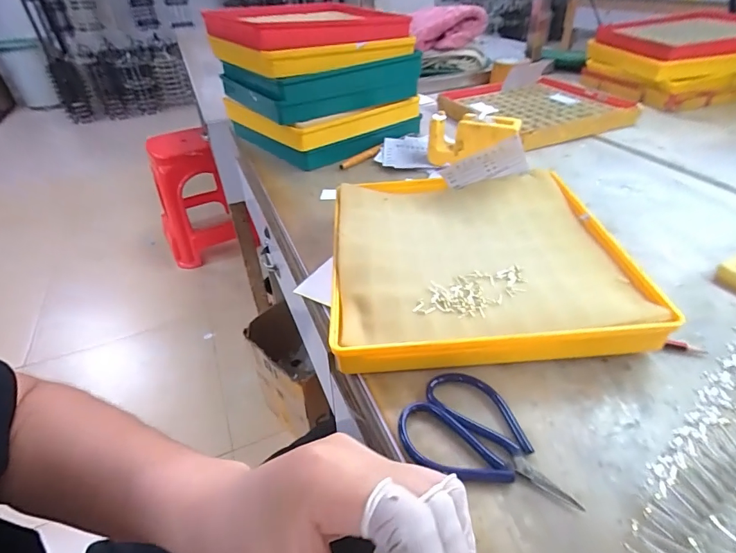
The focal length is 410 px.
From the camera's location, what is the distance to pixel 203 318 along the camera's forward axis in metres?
1.555

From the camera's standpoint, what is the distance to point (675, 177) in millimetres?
603

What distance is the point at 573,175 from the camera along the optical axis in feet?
2.074

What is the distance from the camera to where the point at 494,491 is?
26.1cm

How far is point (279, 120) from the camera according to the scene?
25.15 inches

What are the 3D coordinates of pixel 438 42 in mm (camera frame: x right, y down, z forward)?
(183, -609, 1069)

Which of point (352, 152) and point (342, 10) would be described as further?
point (342, 10)

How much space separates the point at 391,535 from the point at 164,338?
64.01 inches

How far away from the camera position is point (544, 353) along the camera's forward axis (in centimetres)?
32.9

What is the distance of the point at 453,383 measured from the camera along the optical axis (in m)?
0.322

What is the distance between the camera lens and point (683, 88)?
0.827 metres

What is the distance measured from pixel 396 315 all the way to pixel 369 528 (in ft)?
0.757

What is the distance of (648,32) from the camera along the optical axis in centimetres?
109.7

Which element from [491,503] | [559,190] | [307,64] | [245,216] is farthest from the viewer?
[245,216]

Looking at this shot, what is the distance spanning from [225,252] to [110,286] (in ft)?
1.500

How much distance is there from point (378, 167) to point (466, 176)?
0.191 meters

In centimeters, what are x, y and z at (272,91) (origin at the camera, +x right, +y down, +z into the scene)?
(-14.0, -27.1, 60.5)

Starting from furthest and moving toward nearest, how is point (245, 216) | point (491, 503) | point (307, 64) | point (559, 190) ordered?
point (245, 216)
point (307, 64)
point (559, 190)
point (491, 503)

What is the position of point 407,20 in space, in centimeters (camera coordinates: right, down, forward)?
(6.5, -42.2, 67.8)

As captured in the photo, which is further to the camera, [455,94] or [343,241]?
[455,94]

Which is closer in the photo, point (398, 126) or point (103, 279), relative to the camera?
point (398, 126)

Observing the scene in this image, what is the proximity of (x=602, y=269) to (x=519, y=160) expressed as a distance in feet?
0.608

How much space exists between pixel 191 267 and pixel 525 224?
158.0cm
